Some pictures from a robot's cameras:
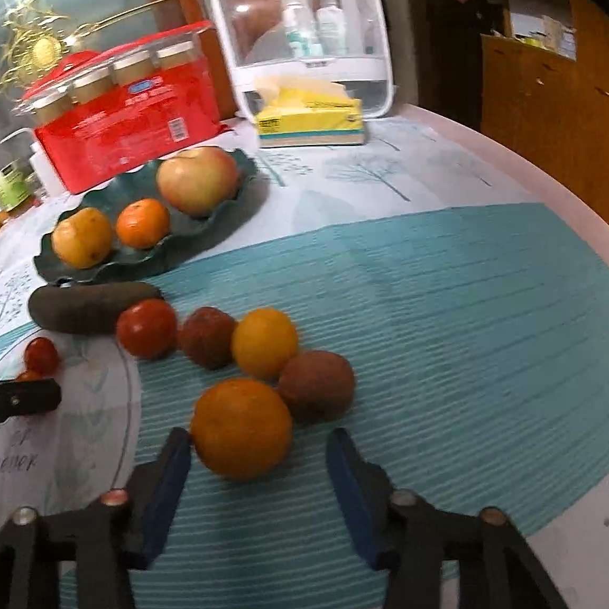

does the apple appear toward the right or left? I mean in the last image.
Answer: Left
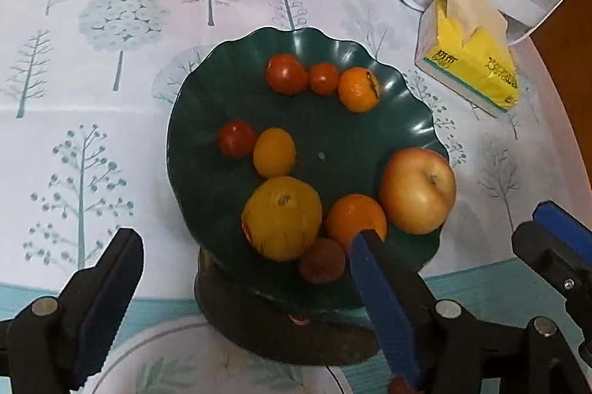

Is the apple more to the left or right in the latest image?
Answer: Right
